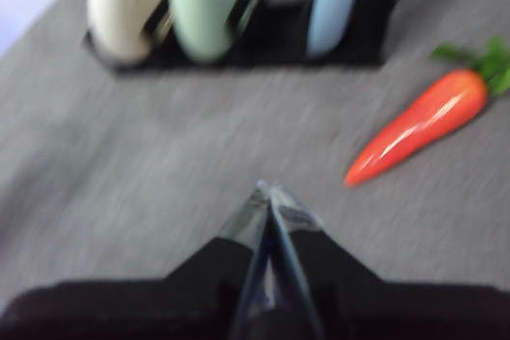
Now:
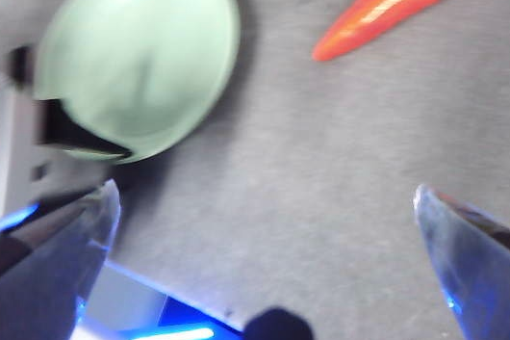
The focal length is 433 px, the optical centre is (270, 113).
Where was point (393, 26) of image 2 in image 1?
[413, 155]
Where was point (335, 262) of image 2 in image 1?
out of view
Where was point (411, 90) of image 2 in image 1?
[438, 207]
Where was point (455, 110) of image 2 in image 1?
[482, 223]
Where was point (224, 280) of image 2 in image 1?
out of view
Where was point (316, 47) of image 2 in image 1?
[346, 175]
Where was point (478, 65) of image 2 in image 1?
[495, 183]
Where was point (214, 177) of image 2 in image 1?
hidden
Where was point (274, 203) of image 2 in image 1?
hidden
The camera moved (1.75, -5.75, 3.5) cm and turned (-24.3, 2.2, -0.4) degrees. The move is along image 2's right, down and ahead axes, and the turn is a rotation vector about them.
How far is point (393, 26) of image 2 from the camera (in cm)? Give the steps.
Match in image 1: (413, 155)
Lens distortion: small
With the camera's turn undone = (413, 155) rotated by (24.3, -2.2, 0.4) degrees = (402, -32)
Shift in y = -32 - 26 = -58 px
Pixels from centre = -32 - 113 = -145 px
Depth = (focal length * move down - pixels from centre * move ahead) / shift = (433 * (-5.75) - (-145) * 3.5) / (-58) = (-2489.75 - (-507.5)) / (-58) = -1982.25 / (-58) = 34.2 cm
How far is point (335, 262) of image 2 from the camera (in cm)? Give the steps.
Match in image 1: out of view, so can't triangulate
Estimated depth: about 30.2 cm
